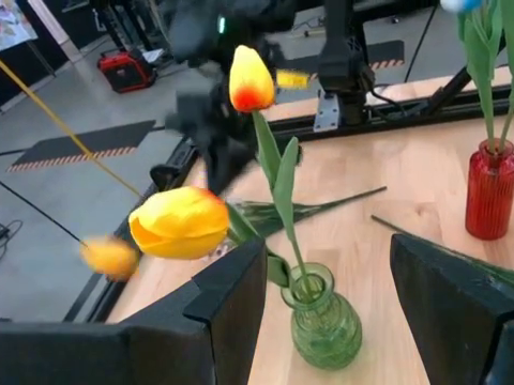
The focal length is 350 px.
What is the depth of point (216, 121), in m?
0.38
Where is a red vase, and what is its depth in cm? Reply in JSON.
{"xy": [494, 167], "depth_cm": 38.8}
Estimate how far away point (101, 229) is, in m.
2.15
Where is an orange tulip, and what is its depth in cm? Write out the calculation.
Pixel: (252, 83)
Edge pixels: (252, 49), (252, 111)
Size in pixels = 111 − 49 = 62 px
True size ≈ 4.4 cm
Depth = focal length × true size ÷ size in pixels = 350 × 4.4 ÷ 62 = 24.8 cm
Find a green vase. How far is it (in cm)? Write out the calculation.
Pixel: (326, 320)
Edge pixels: (292, 323), (352, 308)
Size in pixels = √((352 − 292)² + (323 − 308)²) = 62 px
True size ≈ 6.5 cm
Depth = focal length × true size ÷ size in pixels = 350 × 6.5 ÷ 62 = 36.7 cm
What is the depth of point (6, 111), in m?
4.65
